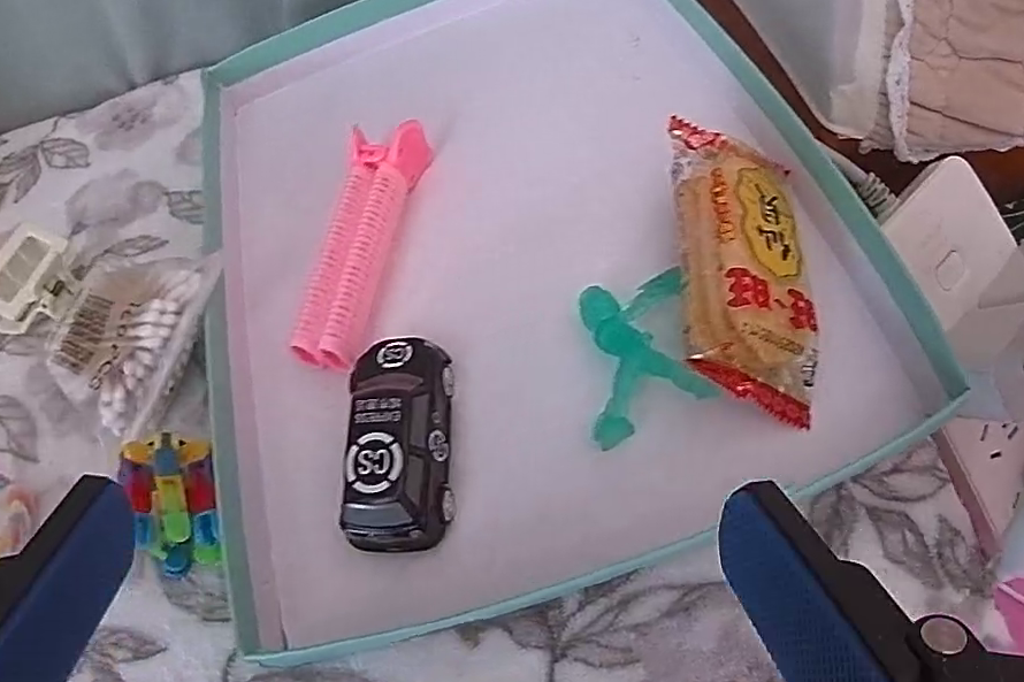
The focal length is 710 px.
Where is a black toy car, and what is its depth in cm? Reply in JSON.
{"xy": [398, 460], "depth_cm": 20.3}
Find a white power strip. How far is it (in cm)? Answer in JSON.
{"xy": [973, 282], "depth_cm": 23.5}
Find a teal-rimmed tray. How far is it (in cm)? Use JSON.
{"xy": [226, 385], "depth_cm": 24.8}
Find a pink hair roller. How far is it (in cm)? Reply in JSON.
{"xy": [358, 259], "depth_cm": 25.9}
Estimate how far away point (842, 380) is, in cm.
20.2
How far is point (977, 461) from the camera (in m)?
0.225
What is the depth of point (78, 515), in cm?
8.7
